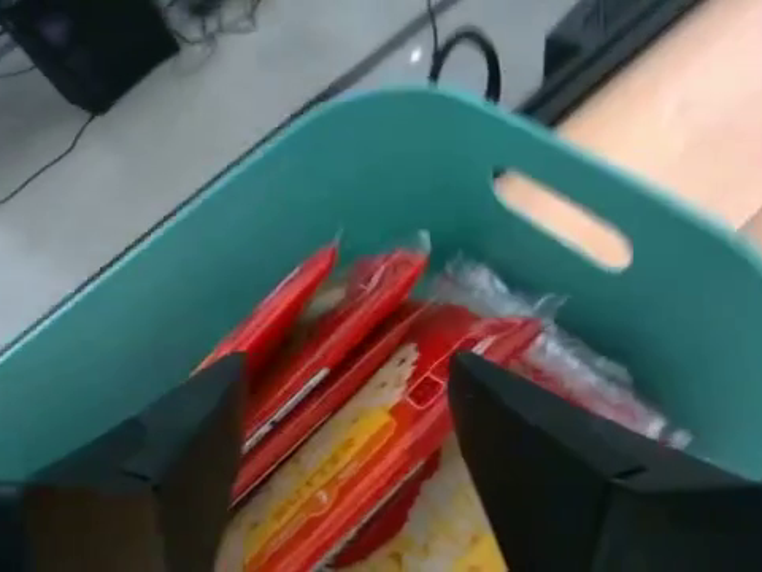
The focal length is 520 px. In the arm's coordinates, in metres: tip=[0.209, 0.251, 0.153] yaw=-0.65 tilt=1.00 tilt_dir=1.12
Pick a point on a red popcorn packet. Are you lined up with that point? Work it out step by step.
Red popcorn packet: at (383, 275)
Going straight down, the gripper lands at: (402, 469)
Offset right in the image ≈ 0.002 m
Offset up in the image ≈ 0.069 m
Image right, in the arm's axes = (cos(yaw), sin(yaw)) = (cos(-0.65), sin(-0.65)) = (0.796, -0.605)
Image up, in the arm's axes = (-sin(yaw), cos(yaw)) = (0.605, 0.796)
Move = offset right · image right + offset up · image up = 0.002 · (0.796, -0.605) + 0.069 · (0.605, 0.796) = (0.043, 0.054) m
New position = tip + move = (0.209, 0.251) + (0.043, 0.054) = (0.252, 0.305) m
Distance to move = √(0.043² + 0.054²) = 0.069 m
Lined up (within 0.02 m)? 0.069 ≥ 0.02, so no
